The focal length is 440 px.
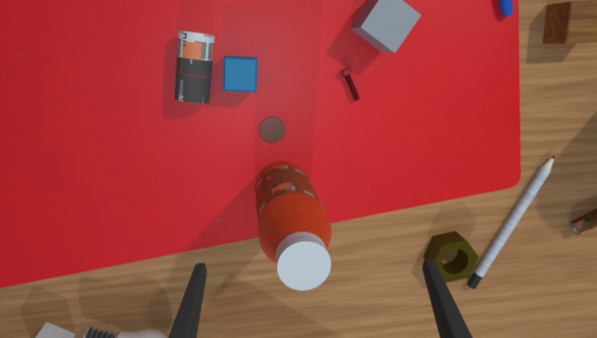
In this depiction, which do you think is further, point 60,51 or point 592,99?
point 592,99

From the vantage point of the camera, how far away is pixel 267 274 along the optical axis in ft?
1.314

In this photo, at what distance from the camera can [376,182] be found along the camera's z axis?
38.9 centimetres

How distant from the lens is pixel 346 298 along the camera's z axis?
417 millimetres

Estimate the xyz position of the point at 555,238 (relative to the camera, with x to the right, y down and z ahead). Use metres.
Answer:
(0.247, 0.067, 0.427)

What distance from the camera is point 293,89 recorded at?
0.358 meters

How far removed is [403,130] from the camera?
379mm

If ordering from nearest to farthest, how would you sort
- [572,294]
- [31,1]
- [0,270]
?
[31,1]
[0,270]
[572,294]

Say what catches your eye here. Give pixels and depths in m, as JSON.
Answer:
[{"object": "coin", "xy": [272, 129], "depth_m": 0.363}, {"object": "block", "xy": [386, 23], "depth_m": 0.321}, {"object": "nut", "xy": [458, 263], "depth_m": 0.411}, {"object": "bolt", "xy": [350, 82], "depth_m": 0.356}, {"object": "cube", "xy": [240, 74], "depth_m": 0.326}, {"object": "bottle", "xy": [293, 225], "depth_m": 0.261}]

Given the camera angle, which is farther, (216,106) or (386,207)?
(386,207)

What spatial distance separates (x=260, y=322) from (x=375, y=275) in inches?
4.56

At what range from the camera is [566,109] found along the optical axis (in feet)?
1.286

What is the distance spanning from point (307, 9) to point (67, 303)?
0.320m

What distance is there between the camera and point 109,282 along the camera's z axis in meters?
0.384

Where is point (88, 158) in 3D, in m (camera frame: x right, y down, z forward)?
(-0.168, -0.009, 0.353)

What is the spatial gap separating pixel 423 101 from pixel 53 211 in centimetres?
31.9

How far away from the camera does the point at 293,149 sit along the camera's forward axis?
37.1 centimetres

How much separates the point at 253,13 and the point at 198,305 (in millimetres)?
265
